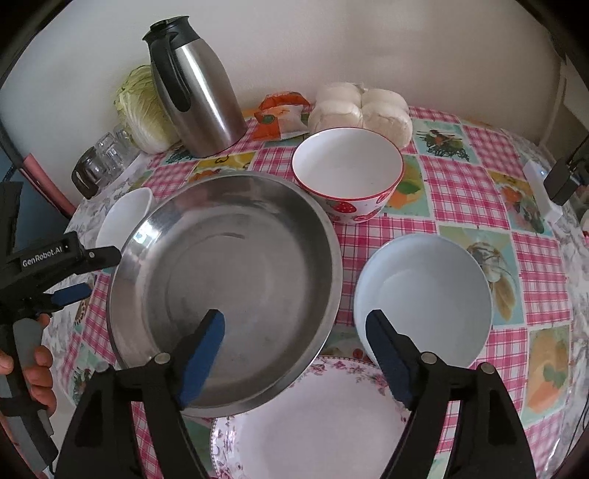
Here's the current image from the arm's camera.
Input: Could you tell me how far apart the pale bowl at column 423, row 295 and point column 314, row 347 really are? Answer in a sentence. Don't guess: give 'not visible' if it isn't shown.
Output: The segment joining the pale bowl at column 423, row 295 and point column 314, row 347 has a length of 4.0 in.
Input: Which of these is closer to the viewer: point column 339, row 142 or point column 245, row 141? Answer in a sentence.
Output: Weighing point column 339, row 142 against point column 245, row 141 for camera distance, the nearer is point column 339, row 142.
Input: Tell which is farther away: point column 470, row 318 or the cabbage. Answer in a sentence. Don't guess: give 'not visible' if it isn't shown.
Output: Measured from the camera, the farther of point column 470, row 318 and the cabbage is the cabbage.
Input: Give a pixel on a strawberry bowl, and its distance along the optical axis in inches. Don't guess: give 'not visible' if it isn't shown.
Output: column 348, row 173, 9.3 in
